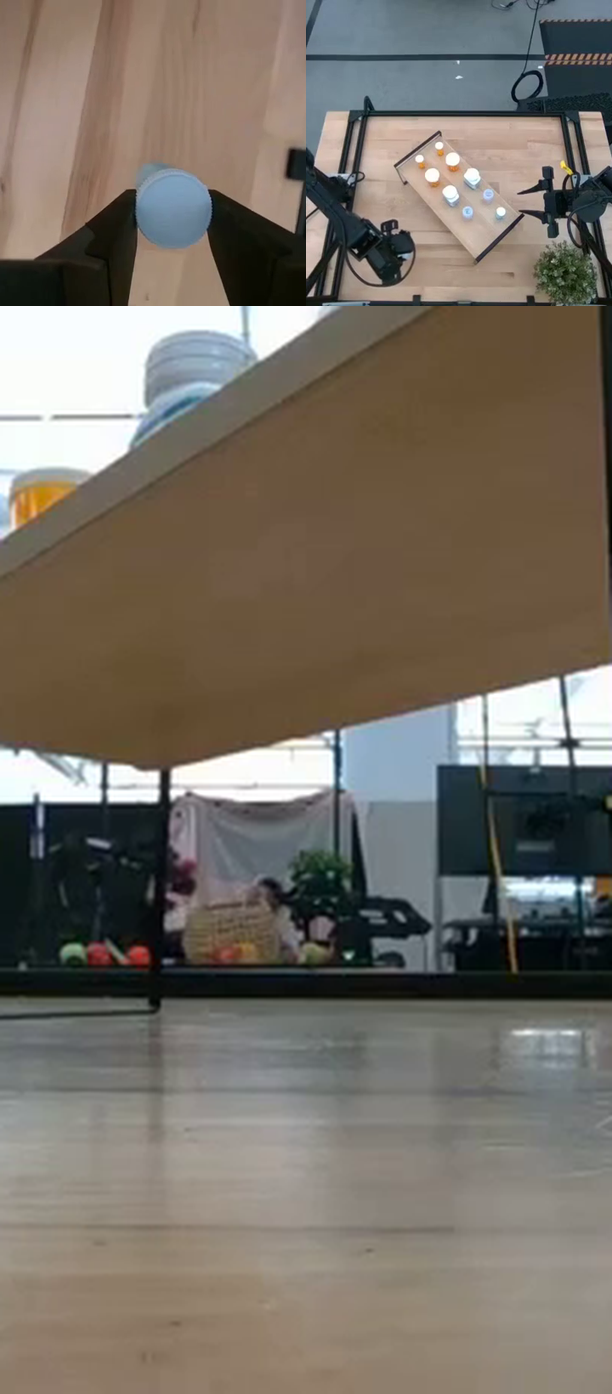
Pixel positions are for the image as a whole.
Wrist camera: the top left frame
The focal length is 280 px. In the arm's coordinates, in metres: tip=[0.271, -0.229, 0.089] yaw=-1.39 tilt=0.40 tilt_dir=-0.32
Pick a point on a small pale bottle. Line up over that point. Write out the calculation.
Small pale bottle: pixel (173, 207)
Where the gripper would land: (170, 203)
Error right in the image: about -0.002 m
Error up in the image: about 0.000 m
Image right, in the arm's axes = (cos(yaw), sin(yaw)) = (cos(-1.39), sin(-1.39)) = (0.180, -0.984)
Image up, in the arm's axes = (-sin(yaw), cos(yaw)) = (0.984, 0.180)
Move = error right * image right + error up * image up = -0.002 * (0.180, -0.984) + 0.000 * (0.984, 0.180) = (0.000, 0.002) m
New position = tip + move = (0.271, -0.229) + (0.000, 0.002) = (0.271, -0.227) m
Distance to move = sqrt(0.000^2 + 0.002^2) = 0.002 m
Lined up before moving (within 0.02 m)? 0.002 < 0.02, so yes
